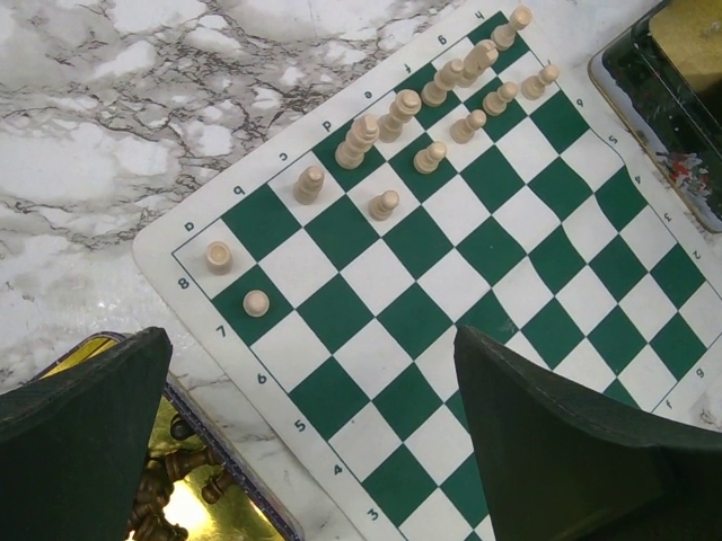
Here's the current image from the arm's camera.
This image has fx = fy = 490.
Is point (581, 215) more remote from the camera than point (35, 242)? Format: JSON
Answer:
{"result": true}
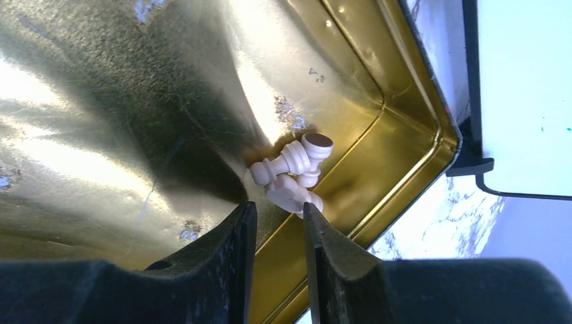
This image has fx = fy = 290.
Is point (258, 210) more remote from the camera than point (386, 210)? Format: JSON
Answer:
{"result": true}
